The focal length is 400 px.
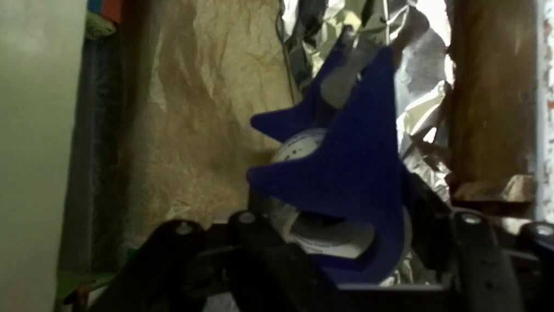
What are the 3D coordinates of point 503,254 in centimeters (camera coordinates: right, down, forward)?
(5.6, 2.4, 10.3)

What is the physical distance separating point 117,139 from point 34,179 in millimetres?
118

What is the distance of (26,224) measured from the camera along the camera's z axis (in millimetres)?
123

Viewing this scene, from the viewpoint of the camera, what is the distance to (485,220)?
0.128 metres

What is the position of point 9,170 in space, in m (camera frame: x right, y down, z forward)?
(-0.079, 0.004, 0.115)

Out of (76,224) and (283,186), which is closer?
(283,186)

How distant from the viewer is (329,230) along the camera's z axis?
15.9 centimetres

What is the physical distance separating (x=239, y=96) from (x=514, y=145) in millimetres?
136

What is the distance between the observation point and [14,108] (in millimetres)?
117

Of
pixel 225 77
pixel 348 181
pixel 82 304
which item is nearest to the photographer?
pixel 348 181

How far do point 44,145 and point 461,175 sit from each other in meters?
0.178

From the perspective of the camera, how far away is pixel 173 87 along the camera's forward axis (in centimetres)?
23.5

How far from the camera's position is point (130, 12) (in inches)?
9.54

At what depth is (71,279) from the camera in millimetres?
213

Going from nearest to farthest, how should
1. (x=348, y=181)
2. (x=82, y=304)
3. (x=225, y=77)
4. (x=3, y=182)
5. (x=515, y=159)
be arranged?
(x=3, y=182) < (x=348, y=181) < (x=515, y=159) < (x=82, y=304) < (x=225, y=77)

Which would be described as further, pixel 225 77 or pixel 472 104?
pixel 225 77

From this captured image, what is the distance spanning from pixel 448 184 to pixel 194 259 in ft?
0.454

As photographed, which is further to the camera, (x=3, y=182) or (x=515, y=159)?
(x=515, y=159)

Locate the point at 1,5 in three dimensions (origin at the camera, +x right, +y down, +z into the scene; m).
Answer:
(-0.079, -0.043, 0.111)

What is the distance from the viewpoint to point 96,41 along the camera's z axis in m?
0.243

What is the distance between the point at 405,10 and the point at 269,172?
12.8 centimetres

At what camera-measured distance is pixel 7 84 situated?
0.113 meters

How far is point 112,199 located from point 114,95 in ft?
0.209
